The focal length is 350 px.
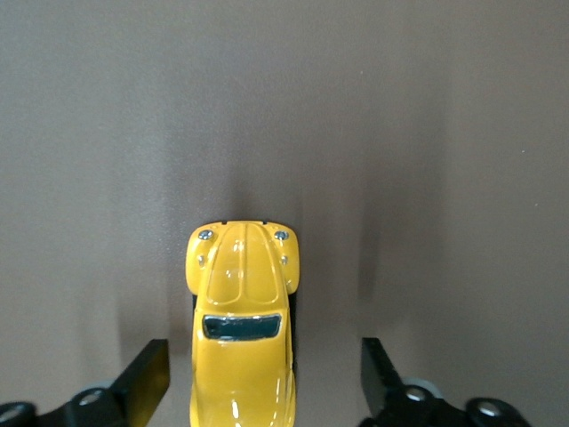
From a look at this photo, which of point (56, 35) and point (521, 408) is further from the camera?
point (521, 408)

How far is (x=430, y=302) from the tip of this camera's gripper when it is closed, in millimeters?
84

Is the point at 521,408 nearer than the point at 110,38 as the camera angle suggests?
No

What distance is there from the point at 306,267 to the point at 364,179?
0.160 ft

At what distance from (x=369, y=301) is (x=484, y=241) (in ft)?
0.208

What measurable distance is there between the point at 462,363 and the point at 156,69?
7.98 inches

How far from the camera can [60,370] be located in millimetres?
160

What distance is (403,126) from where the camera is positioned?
0.154 metres

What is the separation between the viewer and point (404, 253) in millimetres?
164

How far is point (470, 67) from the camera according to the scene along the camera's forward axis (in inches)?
5.99

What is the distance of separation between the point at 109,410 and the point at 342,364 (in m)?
0.107

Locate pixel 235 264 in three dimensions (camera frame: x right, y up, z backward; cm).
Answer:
(-2.0, -1.8, -13.2)

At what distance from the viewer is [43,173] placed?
0.475ft

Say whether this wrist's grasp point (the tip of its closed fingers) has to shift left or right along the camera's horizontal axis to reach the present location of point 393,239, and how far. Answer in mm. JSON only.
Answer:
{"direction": "right", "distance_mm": 60}

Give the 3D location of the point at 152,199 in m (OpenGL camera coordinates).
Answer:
(-0.059, 0.008, -0.151)

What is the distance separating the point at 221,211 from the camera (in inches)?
6.06

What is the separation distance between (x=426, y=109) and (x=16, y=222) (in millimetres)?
186

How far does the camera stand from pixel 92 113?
0.143 metres

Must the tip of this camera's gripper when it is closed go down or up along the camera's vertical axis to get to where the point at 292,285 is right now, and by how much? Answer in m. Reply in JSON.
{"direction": "up", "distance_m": 0.034}

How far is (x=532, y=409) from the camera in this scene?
0.606ft

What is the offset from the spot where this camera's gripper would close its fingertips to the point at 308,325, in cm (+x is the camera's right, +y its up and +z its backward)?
(2.1, 1.0, -0.2)

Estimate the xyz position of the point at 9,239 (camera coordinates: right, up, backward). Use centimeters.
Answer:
(-12.1, -1.0, -14.8)

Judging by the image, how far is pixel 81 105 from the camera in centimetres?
14.2

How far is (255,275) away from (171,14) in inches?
4.37
